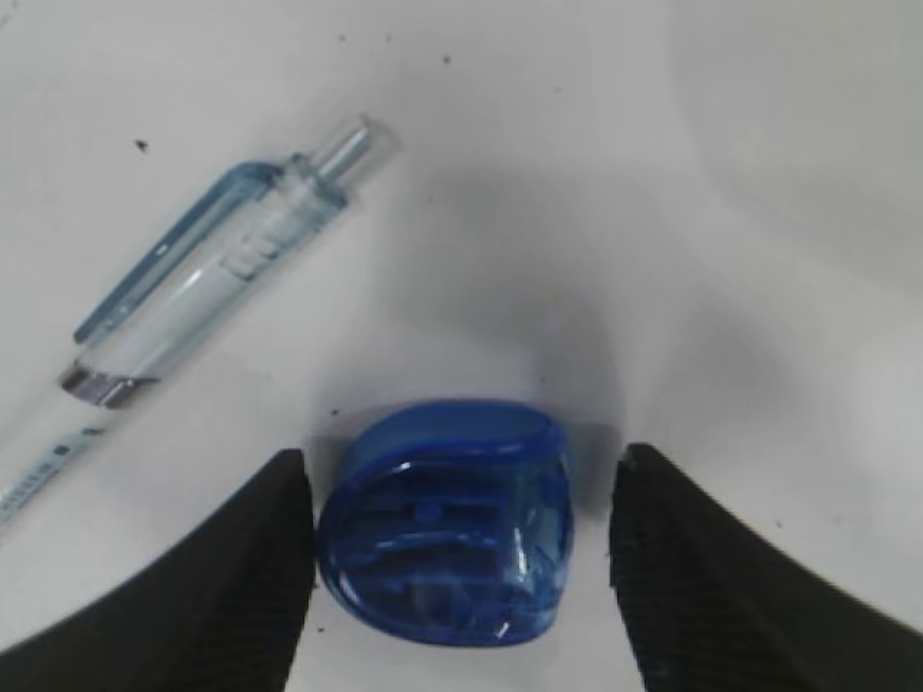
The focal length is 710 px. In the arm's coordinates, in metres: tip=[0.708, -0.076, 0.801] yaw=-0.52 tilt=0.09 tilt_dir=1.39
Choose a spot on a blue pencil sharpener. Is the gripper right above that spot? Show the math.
Blue pencil sharpener: at (447, 532)
Spot straight below the gripper: (457, 466)
Gap right in the image ≈ -0.001 m
Gap up in the image ≈ -0.004 m
Image right, in the arm's axes = (cos(yaw), sin(yaw)) = (cos(-0.52), sin(-0.52)) = (0.868, -0.497)
Image up, in the arm's axes = (-sin(yaw), cos(yaw)) = (0.497, 0.868)
Move = gap right × image right + gap up × image up = -0.001 × (0.868, -0.497) + (-0.004) × (0.497, 0.868) = (-0.003, -0.003) m
New position = tip + move = (0.708, -0.076) + (-0.003, -0.003) = (0.705, -0.079) m
Distance to move = √((-0.003)² + (-0.003)²) = 0.004 m
Lined up (within 0.02 m)? 0.004 < 0.02, so yes
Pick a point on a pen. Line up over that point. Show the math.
Pen: at (264, 209)
Spot straight below the gripper: (457, 466)
Gap right in the image ≈ -0.029 m
Gap up in the image ≈ 0.043 m
Image right, in the arm's axes = (cos(yaw), sin(yaw)) = (cos(-0.52), sin(-0.52)) = (0.868, -0.497)
Image up, in the arm's axes = (-sin(yaw), cos(yaw)) = (0.497, 0.868)
Move = gap right × image right + gap up × image up = -0.029 × (0.868, -0.497) + 0.043 × (0.497, 0.868) = (-0.004, 0.052) m
New position = tip + move = (0.708, -0.076) + (-0.004, 0.052) = (0.704, -0.024) m
Distance to move = √((-0.004)² + 0.052²) = 0.052 m
Lined up to begin with (within 0.02 m)? 0.052 ≥ 0.02, so no
